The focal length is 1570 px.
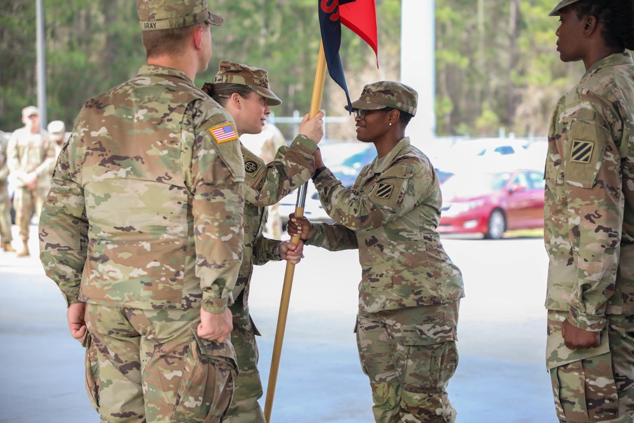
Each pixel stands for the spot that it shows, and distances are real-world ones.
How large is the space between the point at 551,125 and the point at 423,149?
1446 cm

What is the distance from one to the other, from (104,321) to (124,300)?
0.48 feet

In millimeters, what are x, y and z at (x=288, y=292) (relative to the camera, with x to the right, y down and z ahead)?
(-137, 382, 7465)

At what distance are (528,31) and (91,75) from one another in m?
18.1

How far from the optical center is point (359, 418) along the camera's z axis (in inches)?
362

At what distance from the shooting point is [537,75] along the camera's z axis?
60375mm

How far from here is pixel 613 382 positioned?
17.8ft

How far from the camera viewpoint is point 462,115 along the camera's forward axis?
73.7 metres

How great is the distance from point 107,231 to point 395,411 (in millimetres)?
2589

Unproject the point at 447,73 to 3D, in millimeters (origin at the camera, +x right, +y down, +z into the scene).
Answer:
(6433, -6791, 77250)

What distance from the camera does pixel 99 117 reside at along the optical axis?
5.20 metres

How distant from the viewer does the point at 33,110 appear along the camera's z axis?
71.9ft

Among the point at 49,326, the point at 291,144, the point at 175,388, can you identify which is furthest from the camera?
the point at 49,326

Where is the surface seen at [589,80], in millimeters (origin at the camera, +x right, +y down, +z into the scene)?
(956, -457, 5504)

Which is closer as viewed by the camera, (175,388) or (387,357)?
(175,388)

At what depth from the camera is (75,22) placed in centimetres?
6103

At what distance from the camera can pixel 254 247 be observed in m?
7.44

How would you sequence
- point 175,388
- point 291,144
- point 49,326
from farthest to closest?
point 49,326
point 291,144
point 175,388

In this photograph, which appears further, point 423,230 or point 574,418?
point 423,230

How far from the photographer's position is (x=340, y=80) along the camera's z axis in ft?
25.3

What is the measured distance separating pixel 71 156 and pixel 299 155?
1.47 meters

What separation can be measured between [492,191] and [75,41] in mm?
36519

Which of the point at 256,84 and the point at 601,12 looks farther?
the point at 256,84
